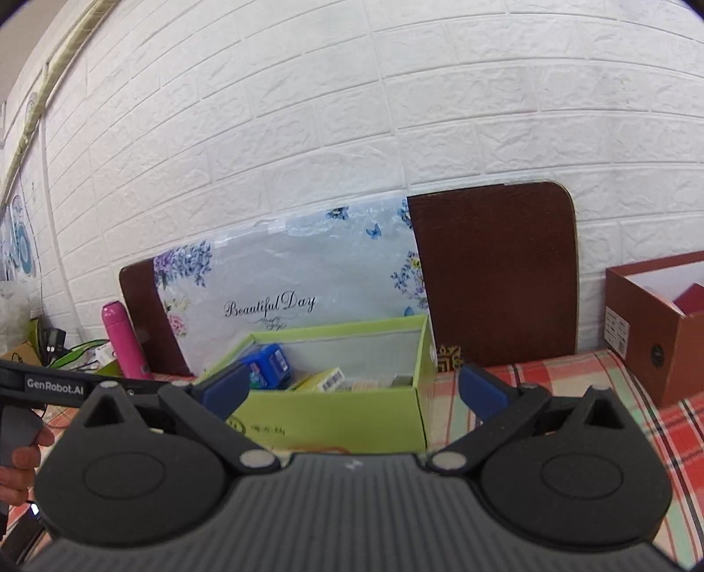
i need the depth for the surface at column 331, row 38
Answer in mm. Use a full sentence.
Along the camera's viewing axis, the surface at column 331, row 38 is 369 mm out.
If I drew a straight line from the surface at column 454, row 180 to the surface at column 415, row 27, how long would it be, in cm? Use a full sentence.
Between the surface at column 454, row 180 and the surface at column 415, row 27, the distance is 22.5 cm.
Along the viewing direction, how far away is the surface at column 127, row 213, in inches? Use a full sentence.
The distance between the lens and the surface at column 127, row 213 is 22.2 in.
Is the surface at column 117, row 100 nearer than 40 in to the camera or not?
Yes
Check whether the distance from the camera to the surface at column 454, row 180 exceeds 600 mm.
No
